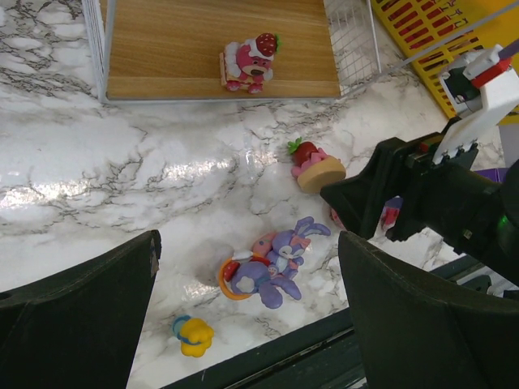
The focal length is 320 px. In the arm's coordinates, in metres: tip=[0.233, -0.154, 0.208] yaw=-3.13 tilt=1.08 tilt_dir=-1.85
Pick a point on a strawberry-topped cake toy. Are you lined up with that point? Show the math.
Strawberry-topped cake toy: pixel (246, 62)
Where the gripper would land if it went straight down: (163, 239)
Gap right in the picture ≈ 0.059 m
Gap up in the picture ≈ 0.172 m
Picture right, in the arm's axes = (cos(yaw), sin(yaw)) = (cos(-3.13), sin(-3.13)) = (-1.000, -0.012)
Picture up, in the arm's axes = (-sin(yaw), cos(yaw)) = (0.012, -1.000)
Move = gap right * picture right + gap up * picture up = 0.059 * (-1.000, -0.012) + 0.172 * (0.012, -1.000) = (-0.057, -0.173) m
Goal = tip + move = (0.233, -0.154) + (-0.057, -0.173) = (0.176, -0.327) m
Distance to move = sqrt((-0.057)^2 + (-0.173)^2) = 0.182 m
Lined up (within 0.02 m)? 0.182 >= 0.02, so no
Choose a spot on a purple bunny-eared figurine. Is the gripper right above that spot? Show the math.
Purple bunny-eared figurine: pixel (290, 243)
Where the gripper would land if it went straight down: (163, 239)
Gap right in the picture ≈ 0.120 m
Gap up in the picture ≈ -0.004 m
Picture right, in the arm's axes = (cos(yaw), sin(yaw)) = (cos(-3.13), sin(-3.13)) = (-1.000, -0.012)
Picture up, in the arm's axes = (-sin(yaw), cos(yaw)) = (0.012, -1.000)
Move = gap right * picture right + gap up * picture up = 0.120 * (-1.000, -0.012) + (-0.004) * (0.012, -1.000) = (-0.120, 0.003) m
Goal = tip + move = (0.233, -0.154) + (-0.120, 0.003) = (0.113, -0.151) m
Distance to move = sqrt((-0.120)^2 + 0.003^2) = 0.120 m
Lined up (within 0.02 m)? 0.120 >= 0.02, so no
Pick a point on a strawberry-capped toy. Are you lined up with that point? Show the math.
Strawberry-capped toy: pixel (318, 169)
Where the gripper would land if it went straight down: (163, 239)
Gap right in the picture ≈ 0.157 m
Gap up in the picture ≈ 0.077 m
Picture right, in the arm's axes = (cos(yaw), sin(yaw)) = (cos(-3.13), sin(-3.13)) = (-1.000, -0.012)
Picture up, in the arm's axes = (-sin(yaw), cos(yaw)) = (0.012, -1.000)
Move = gap right * picture right + gap up * picture up = 0.157 * (-1.000, -0.012) + 0.077 * (0.012, -1.000) = (-0.156, -0.079) m
Goal = tip + move = (0.233, -0.154) + (-0.156, -0.079) = (0.077, -0.233) m
Distance to move = sqrt((-0.156)^2 + (-0.079)^2) = 0.175 m
Lined up (within 0.02 m)? 0.175 >= 0.02, so no
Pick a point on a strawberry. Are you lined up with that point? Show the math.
Strawberry: pixel (300, 150)
Where the gripper would land if it went straight down: (163, 239)
Gap right in the picture ≈ 0.151 m
Gap up in the picture ≈ 0.106 m
Picture right, in the arm's axes = (cos(yaw), sin(yaw)) = (cos(-3.13), sin(-3.13)) = (-1.000, -0.012)
Picture up, in the arm's axes = (-sin(yaw), cos(yaw)) = (0.012, -1.000)
Move = gap right * picture right + gap up * picture up = 0.151 * (-1.000, -0.012) + 0.106 * (0.012, -1.000) = (-0.150, -0.108) m
Goal = tip + move = (0.233, -0.154) + (-0.150, -0.108) = (0.083, -0.262) m
Distance to move = sqrt((-0.150)^2 + (-0.108)^2) = 0.185 m
Lined up (within 0.02 m)? 0.185 >= 0.02, so no
